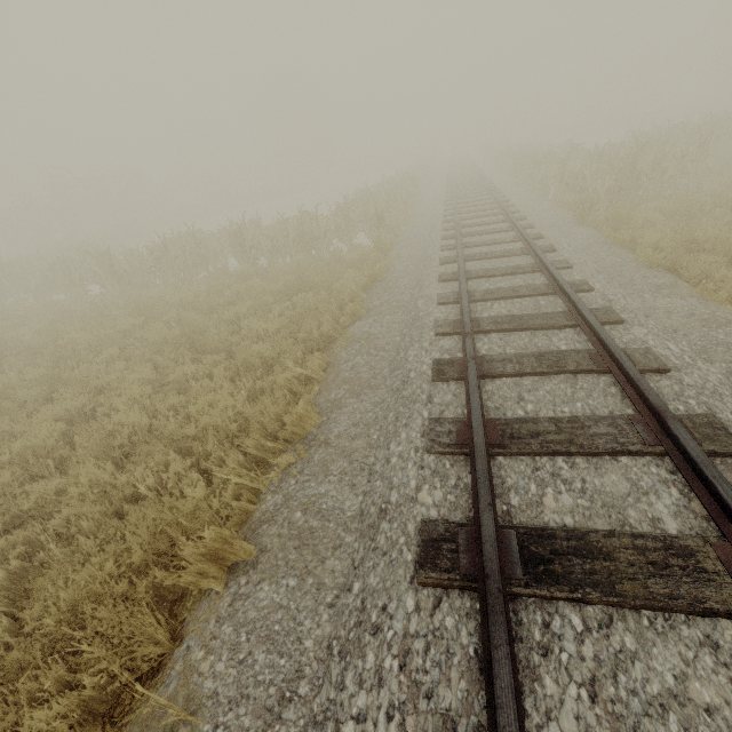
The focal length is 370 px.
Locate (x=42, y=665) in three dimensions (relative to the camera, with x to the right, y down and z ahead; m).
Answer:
(-2.51, 2.33, 2.85)

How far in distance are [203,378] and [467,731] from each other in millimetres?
6097

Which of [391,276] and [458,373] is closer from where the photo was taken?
[458,373]

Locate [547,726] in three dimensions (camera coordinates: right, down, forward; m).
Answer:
(0.89, 1.77, 1.79)

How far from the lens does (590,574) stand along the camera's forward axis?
2287 millimetres

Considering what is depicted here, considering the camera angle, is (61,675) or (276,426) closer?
(61,675)

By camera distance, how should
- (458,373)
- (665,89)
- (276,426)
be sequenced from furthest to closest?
(665,89), (276,426), (458,373)

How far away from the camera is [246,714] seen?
2.15 metres

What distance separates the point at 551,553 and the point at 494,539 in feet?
1.34

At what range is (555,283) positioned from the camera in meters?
6.27

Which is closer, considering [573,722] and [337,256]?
[573,722]

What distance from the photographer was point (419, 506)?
9.82ft

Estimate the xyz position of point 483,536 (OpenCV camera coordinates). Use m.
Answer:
(0.78, 1.14, 2.43)

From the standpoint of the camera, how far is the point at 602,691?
1.86 m

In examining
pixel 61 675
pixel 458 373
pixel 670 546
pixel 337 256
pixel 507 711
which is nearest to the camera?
pixel 507 711

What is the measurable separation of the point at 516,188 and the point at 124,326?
17516 mm

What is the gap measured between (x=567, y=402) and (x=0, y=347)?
44.5ft

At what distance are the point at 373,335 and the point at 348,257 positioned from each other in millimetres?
5884

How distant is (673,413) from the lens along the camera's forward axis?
3.08 m

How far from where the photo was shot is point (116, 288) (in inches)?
525

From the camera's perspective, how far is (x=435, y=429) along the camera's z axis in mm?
3676
